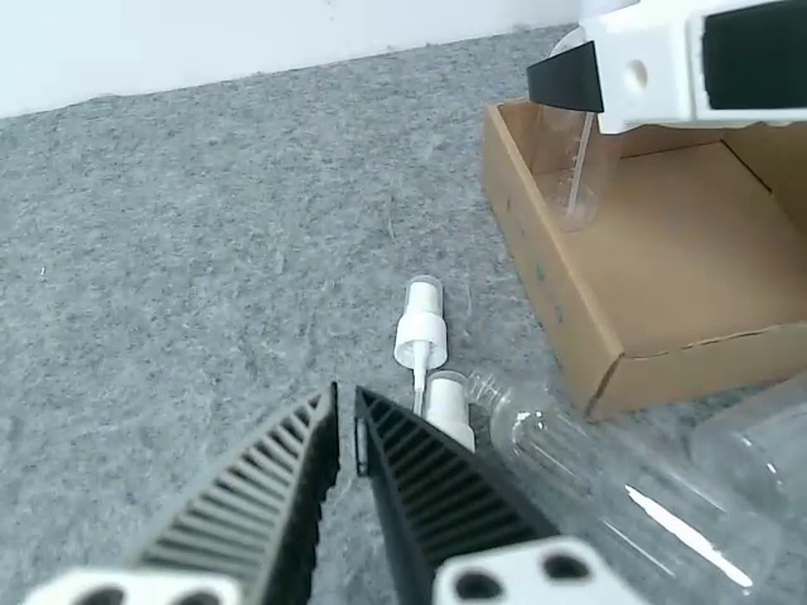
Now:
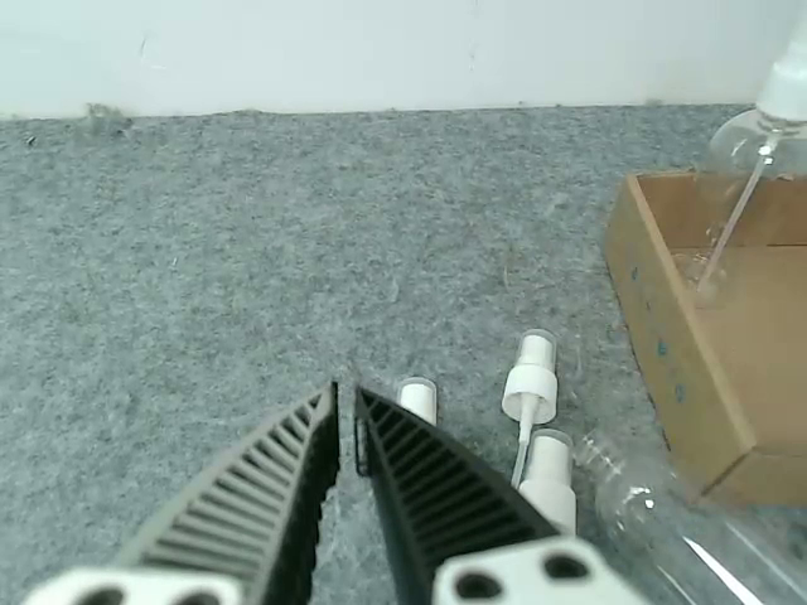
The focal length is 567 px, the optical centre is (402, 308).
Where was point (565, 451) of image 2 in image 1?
[460, 391]
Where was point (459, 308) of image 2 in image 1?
[347, 267]
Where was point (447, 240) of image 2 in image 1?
[328, 200]
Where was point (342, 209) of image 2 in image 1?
[217, 187]
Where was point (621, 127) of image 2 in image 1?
[492, 59]
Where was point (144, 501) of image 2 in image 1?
[45, 521]
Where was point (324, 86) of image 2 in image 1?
[183, 59]
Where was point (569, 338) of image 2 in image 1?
[458, 278]
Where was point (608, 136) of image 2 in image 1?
[480, 69]
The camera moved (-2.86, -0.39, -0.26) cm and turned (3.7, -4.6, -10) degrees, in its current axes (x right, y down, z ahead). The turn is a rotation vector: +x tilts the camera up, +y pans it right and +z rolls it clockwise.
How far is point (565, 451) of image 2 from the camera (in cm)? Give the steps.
Match in image 1: (460, 391)
Lens distortion: small
With the camera's turn undone = (460, 391) rotated by (-3.7, 4.6, 10) degrees = (488, 443)
Shift in x = 488 − 565 = -77 px
Pixels from centre = 488 − 402 = 86 px
Depth = (focal length × move right − pixels from centre × move ahead) ÷ shift = (567 × (-2.86) − 86 × (-0.26)) ÷ (-77) = (-1621.62 − (-22.36)) ÷ (-77) = -1599.26 ÷ (-77) = 20.8 cm
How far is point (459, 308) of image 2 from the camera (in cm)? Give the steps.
Match in image 1: (347, 267)
Lens distortion: small
With the camera's turn undone = (347, 267) rotated by (-3.7, 4.6, 10) degrees = (397, 299)
Shift in x = 397 − 459 = -62 px
Pixels from centre = 397 − 402 = -5 px
Depth = (focal length × move right − pixels from centre × move ahead) ÷ shift = (567 × (-2.86) − (-5) × (-0.26)) ÷ (-62) = (-1621.62 − 1.3) ÷ (-62) = -1622.92 ÷ (-62) = 26.2 cm
